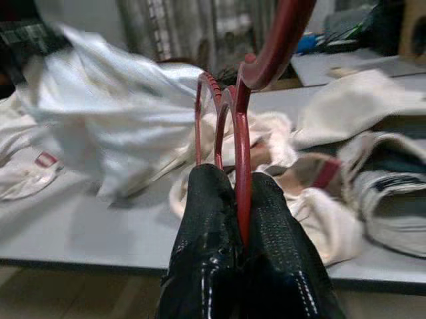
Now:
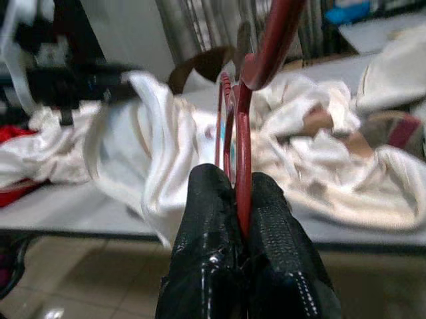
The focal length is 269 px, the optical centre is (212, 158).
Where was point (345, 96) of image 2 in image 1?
[285, 128]
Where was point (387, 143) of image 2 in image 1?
[313, 183]
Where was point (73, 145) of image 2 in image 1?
[9, 158]
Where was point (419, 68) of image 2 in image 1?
[345, 114]
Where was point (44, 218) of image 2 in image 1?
out of view
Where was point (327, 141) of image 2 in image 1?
hidden
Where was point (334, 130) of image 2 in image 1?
[271, 166]
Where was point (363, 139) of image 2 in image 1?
[295, 177]
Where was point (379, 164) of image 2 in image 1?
[305, 202]
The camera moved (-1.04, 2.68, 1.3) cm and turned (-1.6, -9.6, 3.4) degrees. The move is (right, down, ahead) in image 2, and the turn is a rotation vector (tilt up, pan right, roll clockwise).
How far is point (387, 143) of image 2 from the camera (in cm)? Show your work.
In image 1: (313, 183)
Lens distortion: small
Without the rotation = (313, 183) rotated by (1.6, 9.6, -3.4) degrees = (369, 169)
Disparity in y = 169 − 143 = 26 px
Pixels from centre = 169 − 158 = 11 px
Depth = (focal length × move down − pixels from centre × move ahead) ÷ disparity = (269 × 2.68 − 11 × 1.3) ÷ 26 = (720.92 − 14.3) ÷ 26 = 706.62 ÷ 26 = 27.2 cm
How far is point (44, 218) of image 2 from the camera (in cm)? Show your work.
In image 1: out of view, so can't triangulate
Depth by eye ≈ 42.8 cm
